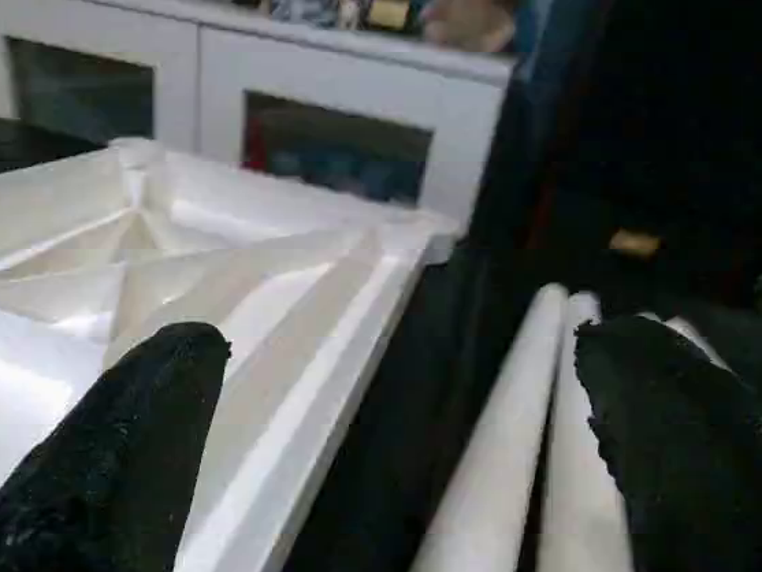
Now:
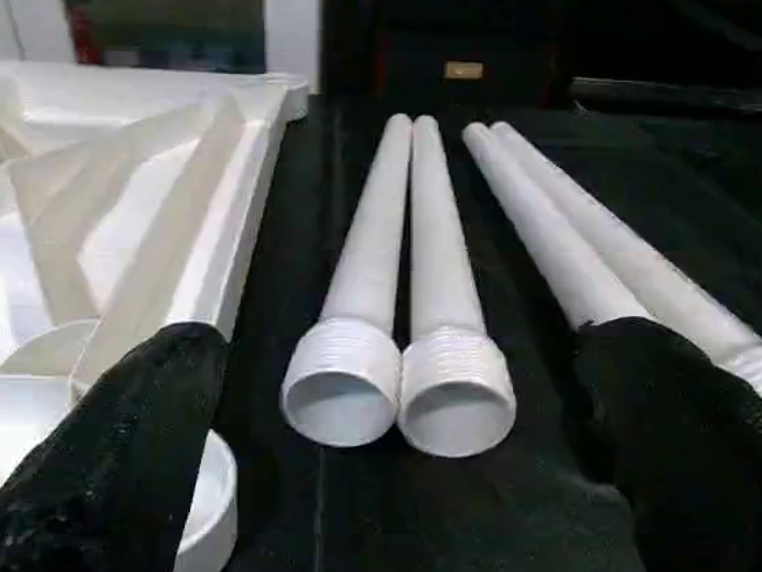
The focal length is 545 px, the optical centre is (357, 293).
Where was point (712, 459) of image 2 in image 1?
on the gripper
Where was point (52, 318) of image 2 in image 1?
hidden
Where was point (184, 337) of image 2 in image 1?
on the gripper
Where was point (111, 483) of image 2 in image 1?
on the gripper
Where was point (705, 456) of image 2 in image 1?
on the gripper
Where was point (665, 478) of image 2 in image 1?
on the gripper
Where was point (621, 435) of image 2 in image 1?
on the gripper
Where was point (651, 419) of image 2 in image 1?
on the gripper
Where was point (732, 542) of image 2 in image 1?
on the gripper
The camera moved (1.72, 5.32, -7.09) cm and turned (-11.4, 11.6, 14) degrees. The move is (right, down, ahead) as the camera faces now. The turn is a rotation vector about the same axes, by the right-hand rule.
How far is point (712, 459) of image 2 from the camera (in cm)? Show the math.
Match in image 1: it moves with the camera, so can't triangulate
Estimated depth: about 6.7 cm
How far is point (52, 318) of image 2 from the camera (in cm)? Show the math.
Match in image 1: hidden, so can't triangulate
Estimated depth: about 29.8 cm
